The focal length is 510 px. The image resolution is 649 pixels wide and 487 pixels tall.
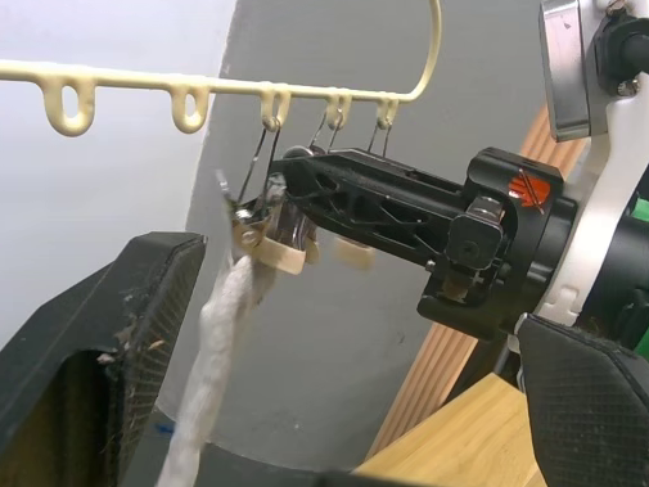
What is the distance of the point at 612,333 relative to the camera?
0.462 ft

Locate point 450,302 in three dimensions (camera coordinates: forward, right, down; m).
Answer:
(0.152, 0.039, 0.018)

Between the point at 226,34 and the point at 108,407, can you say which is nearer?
the point at 108,407

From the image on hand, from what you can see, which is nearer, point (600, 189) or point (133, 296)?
point (133, 296)

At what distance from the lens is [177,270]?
0.079 meters

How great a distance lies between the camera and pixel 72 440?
6.2cm

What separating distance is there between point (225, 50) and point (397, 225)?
84.3 centimetres

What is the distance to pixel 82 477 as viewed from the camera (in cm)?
6.5

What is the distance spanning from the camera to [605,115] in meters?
0.131

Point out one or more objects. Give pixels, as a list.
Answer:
- hanging light grey sock [199,398]

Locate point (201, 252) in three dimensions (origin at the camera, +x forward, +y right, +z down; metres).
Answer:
(0.094, -0.023, 0.002)

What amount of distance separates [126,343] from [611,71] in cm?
12.7

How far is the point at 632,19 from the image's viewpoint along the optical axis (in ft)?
0.384

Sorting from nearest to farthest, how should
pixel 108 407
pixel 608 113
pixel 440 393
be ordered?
pixel 108 407 < pixel 608 113 < pixel 440 393

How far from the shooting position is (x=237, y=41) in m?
0.909

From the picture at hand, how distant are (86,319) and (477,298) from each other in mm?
114

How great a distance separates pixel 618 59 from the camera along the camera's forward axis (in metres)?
0.121
